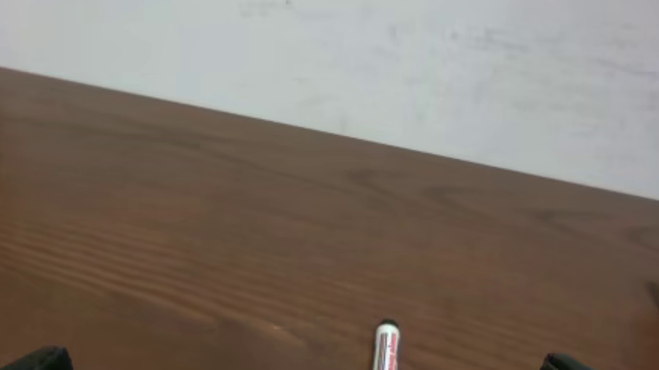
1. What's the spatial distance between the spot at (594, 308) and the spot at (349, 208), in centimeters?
My estimate is 22.4 cm.
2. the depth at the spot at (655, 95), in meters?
About 0.549 m from the camera.
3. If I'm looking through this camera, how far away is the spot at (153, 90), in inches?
26.6 in or so.
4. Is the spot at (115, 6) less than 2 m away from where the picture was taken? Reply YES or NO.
YES
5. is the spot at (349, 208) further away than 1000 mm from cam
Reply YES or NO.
NO
